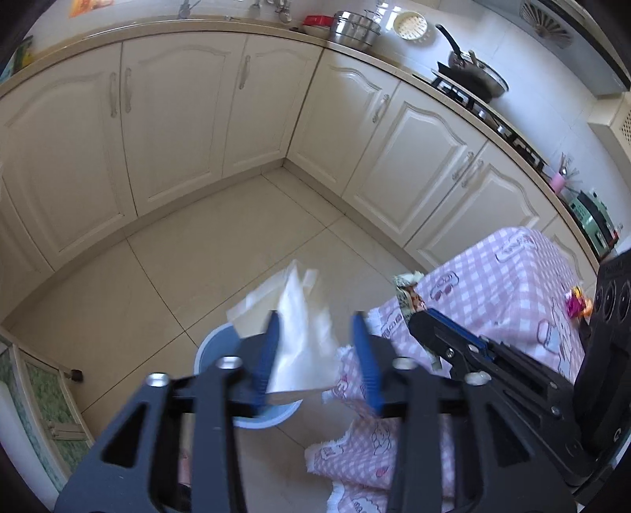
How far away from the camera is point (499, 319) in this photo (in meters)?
0.200

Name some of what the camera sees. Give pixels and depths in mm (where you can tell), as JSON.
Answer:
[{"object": "pan", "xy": [477, 75]}, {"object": "floor", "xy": [221, 252], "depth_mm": 898}, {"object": "range hood", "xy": [559, 31]}, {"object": "gas hob", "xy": [485, 108], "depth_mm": 681}]

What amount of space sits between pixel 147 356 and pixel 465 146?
1.306 metres

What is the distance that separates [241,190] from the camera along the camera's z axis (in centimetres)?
113.4

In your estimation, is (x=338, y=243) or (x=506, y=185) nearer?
(x=506, y=185)

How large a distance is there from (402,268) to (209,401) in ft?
3.953

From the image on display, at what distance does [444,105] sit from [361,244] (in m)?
0.748

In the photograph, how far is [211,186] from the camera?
3.303 feet

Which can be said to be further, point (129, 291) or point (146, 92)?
point (129, 291)

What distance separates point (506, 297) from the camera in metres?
0.214

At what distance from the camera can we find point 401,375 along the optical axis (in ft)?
0.227

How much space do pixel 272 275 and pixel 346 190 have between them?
0.574 m

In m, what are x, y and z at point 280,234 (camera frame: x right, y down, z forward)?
(-0.152, -0.095, 1.047)

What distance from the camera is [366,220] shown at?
1.196m

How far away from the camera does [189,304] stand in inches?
28.98

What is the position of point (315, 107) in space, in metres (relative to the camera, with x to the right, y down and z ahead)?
(0.001, -0.716, 1.019)

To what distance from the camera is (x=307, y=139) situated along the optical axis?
3.779 feet

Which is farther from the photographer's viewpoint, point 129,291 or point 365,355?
point 129,291
